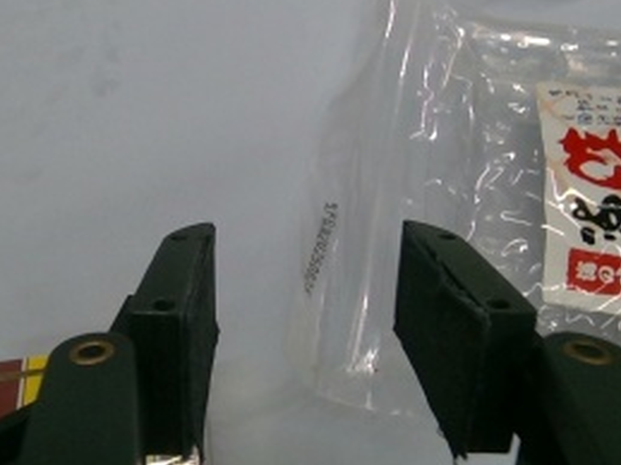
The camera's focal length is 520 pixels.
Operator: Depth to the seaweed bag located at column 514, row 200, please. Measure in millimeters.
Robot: 203
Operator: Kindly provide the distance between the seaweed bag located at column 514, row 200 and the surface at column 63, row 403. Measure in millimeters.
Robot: 182
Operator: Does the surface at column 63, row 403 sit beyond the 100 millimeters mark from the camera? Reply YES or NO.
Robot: NO.
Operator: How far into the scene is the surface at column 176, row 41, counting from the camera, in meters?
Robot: 0.247
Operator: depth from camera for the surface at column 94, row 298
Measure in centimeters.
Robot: 17.3
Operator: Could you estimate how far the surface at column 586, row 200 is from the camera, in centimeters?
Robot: 17.5
